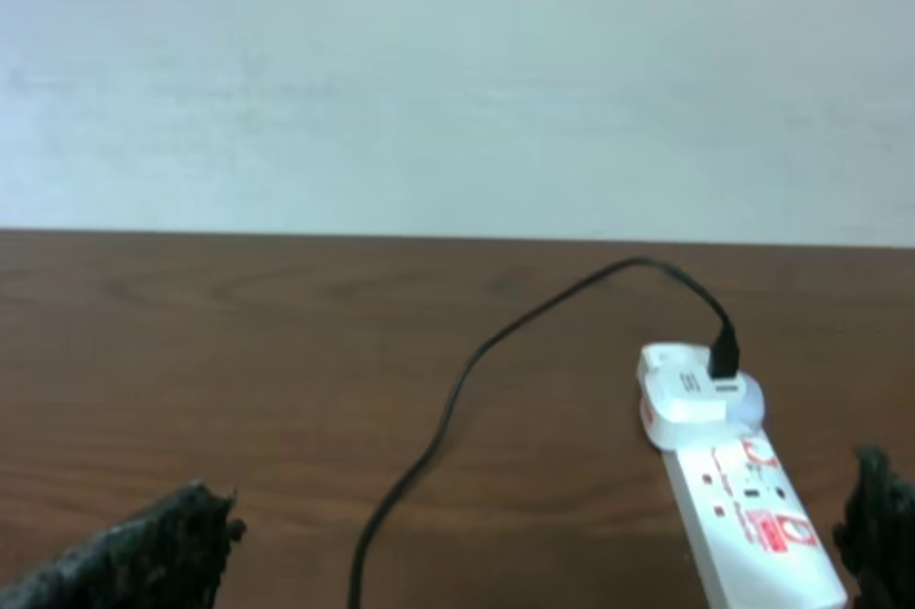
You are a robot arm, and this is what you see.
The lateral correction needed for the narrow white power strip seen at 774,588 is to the right.
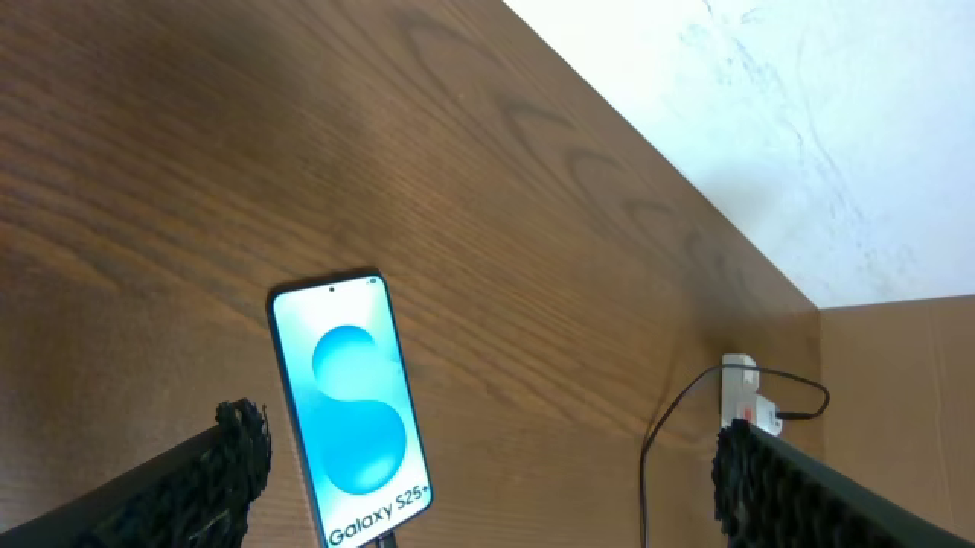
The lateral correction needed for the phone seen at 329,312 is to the left.
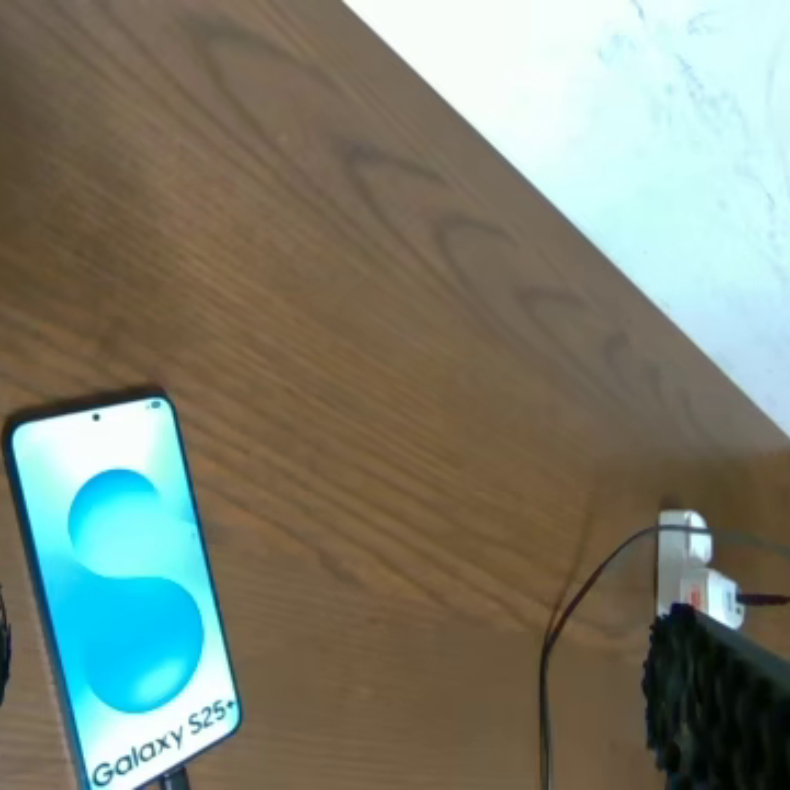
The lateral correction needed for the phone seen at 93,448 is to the left.
